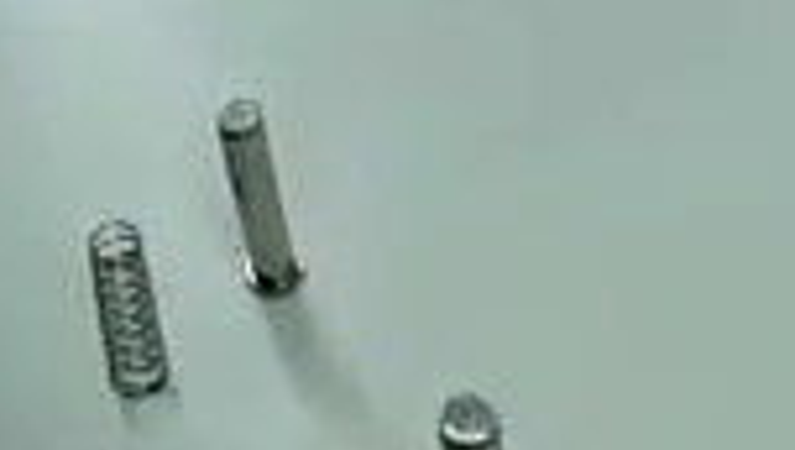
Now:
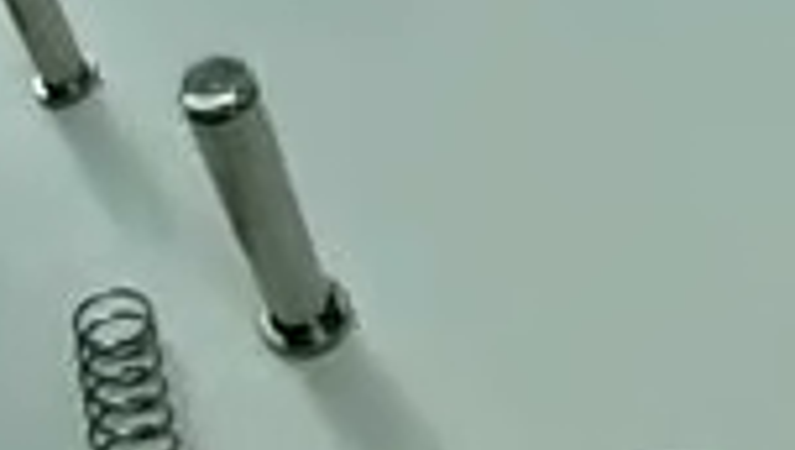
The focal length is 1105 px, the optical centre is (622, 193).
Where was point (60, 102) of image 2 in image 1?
[268, 292]
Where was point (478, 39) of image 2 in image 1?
[640, 305]
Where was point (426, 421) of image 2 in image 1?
out of view
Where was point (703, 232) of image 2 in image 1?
out of view
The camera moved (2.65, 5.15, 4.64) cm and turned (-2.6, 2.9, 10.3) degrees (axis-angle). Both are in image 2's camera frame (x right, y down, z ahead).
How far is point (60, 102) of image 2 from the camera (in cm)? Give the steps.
Same point in image 1: (268, 292)
Lens distortion: too large to triangulate
Depth by eye ≈ 23.7 cm
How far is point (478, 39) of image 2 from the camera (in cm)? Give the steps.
Same point in image 1: (640, 305)
Lens distortion: small
Corrected for the turn = (640, 305) rotated by (2.6, -2.9, -10.3) degrees = (600, 255)
Parallax in y = 255 − 39 = 216 px
Pixels from centre = 255 − 193 = 62 px
Depth = (focal length × move down − pixels from centre × move ahead) / parallax = (1105 × 5.15 − 62 × 4.64) / 216 = (5690.75 − 287.68) / 216 = 5403.07 / 216 = 25.0 cm
